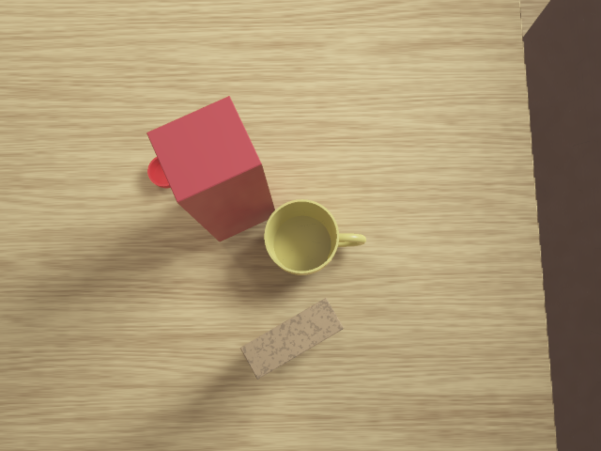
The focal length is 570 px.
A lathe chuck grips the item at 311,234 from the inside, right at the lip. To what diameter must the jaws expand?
78 millimetres
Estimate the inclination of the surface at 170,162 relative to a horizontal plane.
0°
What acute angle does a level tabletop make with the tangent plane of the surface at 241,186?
90°
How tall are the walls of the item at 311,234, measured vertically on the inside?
64 millimetres
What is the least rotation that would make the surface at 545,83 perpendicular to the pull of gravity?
90°
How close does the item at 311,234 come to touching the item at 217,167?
6 millimetres
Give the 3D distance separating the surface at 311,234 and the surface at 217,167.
243 millimetres
